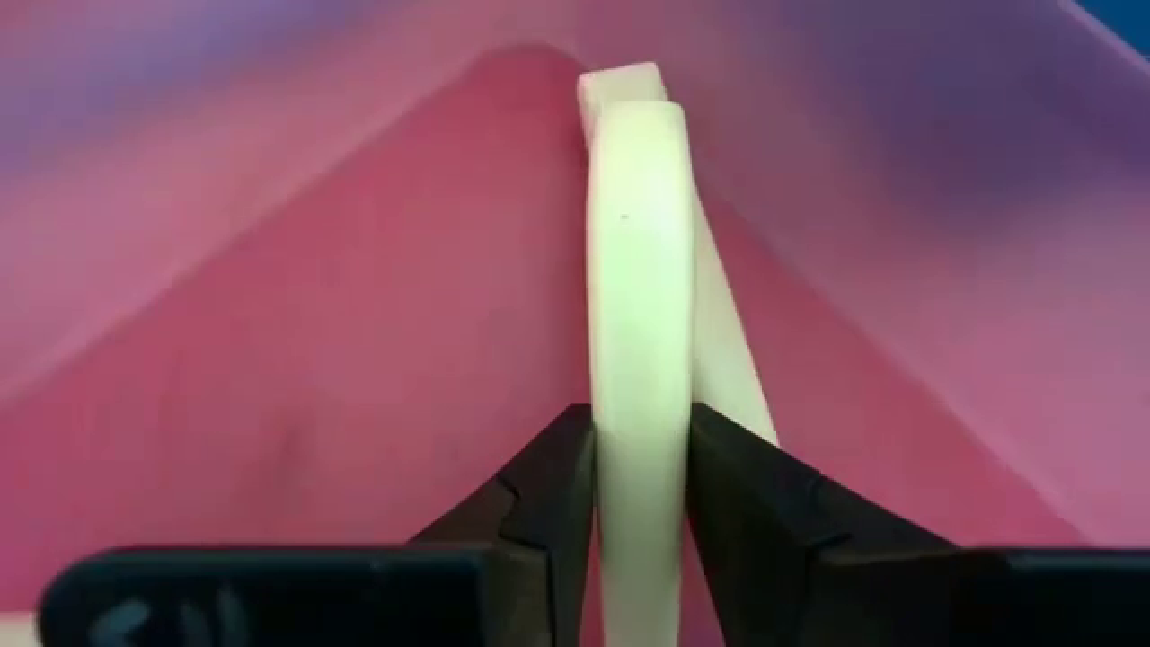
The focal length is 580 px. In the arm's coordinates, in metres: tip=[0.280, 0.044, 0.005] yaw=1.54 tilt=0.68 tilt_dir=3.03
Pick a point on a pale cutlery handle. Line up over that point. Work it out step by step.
Pale cutlery handle: pixel (642, 270)
Spot straight below the gripper: (634, 424)
Gap right in the image ≈ -0.002 m
Gap up in the image ≈ 0.021 m
Image right, in the arm's axes = (cos(yaw), sin(yaw)) = (cos(1.54), sin(1.54)) = (0.031, 1.000)
Image up, in the arm's axes = (-sin(yaw), cos(yaw)) = (-1.000, 0.031)
Move = gap right × image right + gap up × image up = -0.002 × (0.031, 1.000) + 0.021 × (-1.000, 0.031) = (-0.021, -0.001) m
Target = tip + move = (0.280, 0.044) + (-0.021, -0.001) = (0.259, 0.043) m
Length of the move = √((-0.021)² + (-0.001)²) = 0.021 m
Lined up to begin with (within 0.02 m)? 0.021 ≥ 0.02, so no
